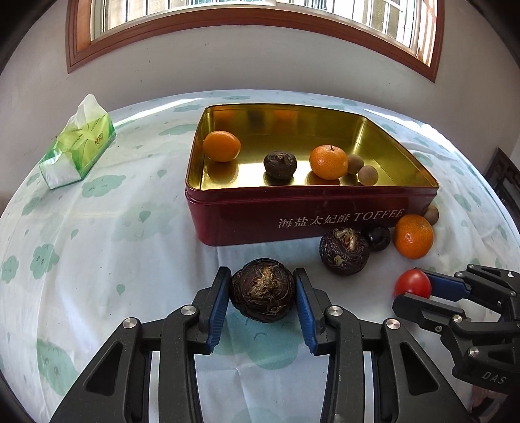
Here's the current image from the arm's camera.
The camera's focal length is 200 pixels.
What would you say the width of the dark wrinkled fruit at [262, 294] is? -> 3.6 cm, roughly.
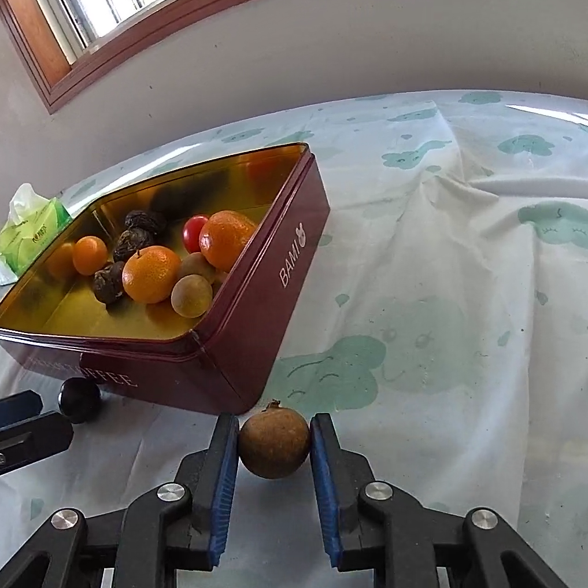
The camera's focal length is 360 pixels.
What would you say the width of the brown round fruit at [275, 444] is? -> 2.4 cm, roughly.
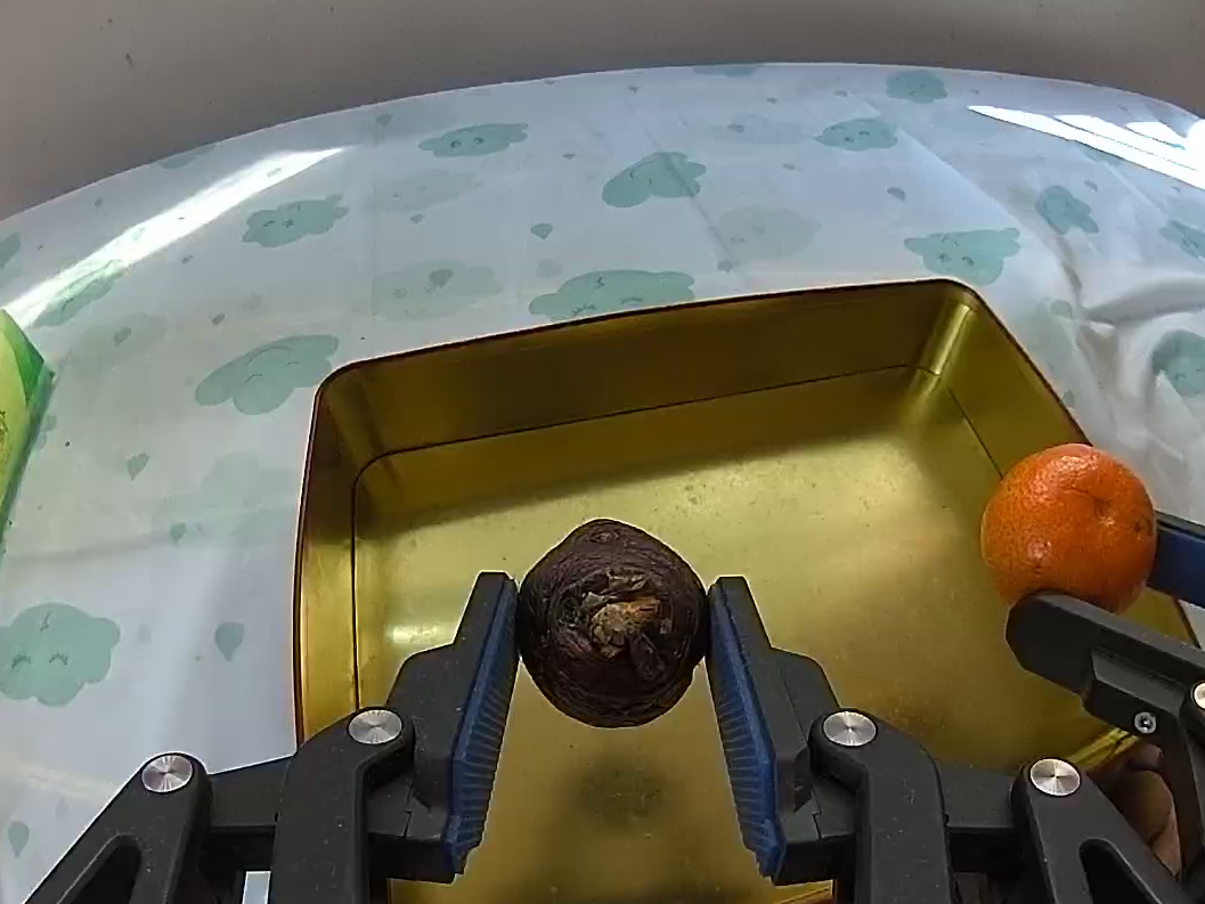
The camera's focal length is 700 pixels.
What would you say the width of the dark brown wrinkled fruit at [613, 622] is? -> 3.4 cm, roughly.
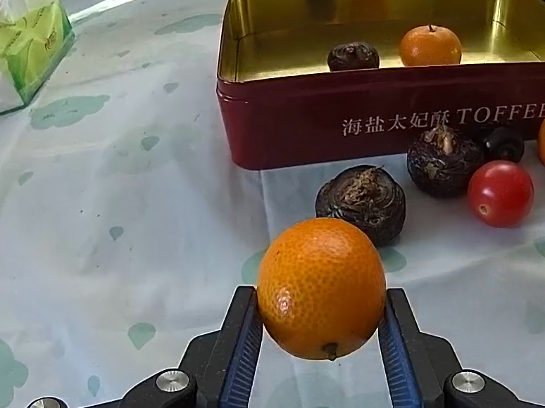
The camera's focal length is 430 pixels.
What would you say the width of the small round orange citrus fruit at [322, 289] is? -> 3.3 cm, roughly.
